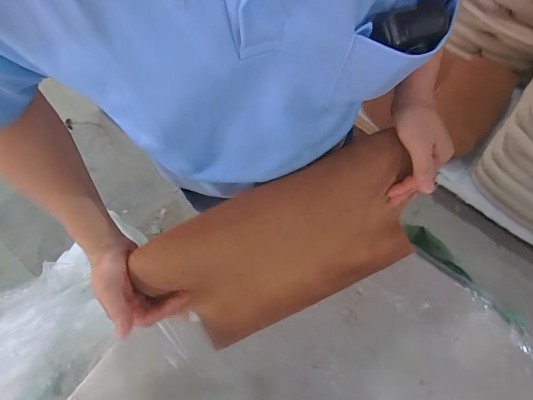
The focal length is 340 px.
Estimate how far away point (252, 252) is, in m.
0.471
